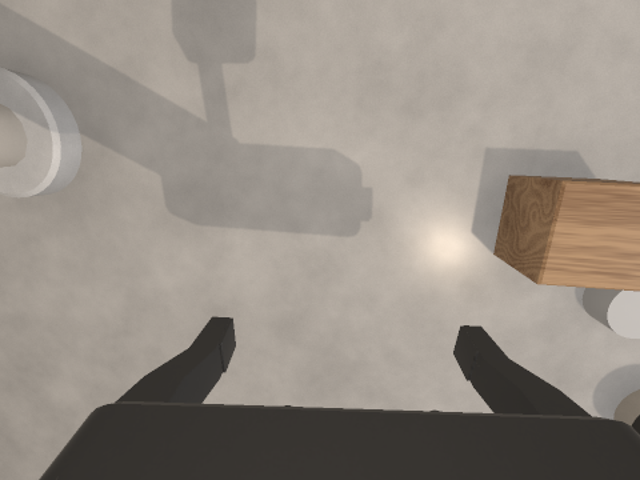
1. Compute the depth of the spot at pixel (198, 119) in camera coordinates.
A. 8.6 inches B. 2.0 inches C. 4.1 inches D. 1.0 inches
A
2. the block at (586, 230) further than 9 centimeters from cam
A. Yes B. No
A
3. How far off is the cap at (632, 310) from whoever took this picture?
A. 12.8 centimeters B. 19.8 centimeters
B
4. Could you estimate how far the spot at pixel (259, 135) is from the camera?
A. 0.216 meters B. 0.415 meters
A
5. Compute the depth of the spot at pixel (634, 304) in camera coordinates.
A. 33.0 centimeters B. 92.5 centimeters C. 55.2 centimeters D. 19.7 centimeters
D
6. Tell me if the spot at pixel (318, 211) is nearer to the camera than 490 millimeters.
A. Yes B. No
A
